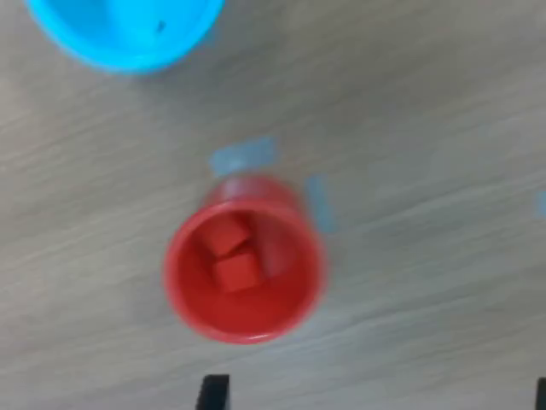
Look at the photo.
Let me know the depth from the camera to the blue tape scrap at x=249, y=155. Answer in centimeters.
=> About 35.0 cm
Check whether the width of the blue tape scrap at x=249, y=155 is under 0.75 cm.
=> No
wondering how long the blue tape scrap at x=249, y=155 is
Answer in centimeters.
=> About 4.7 cm
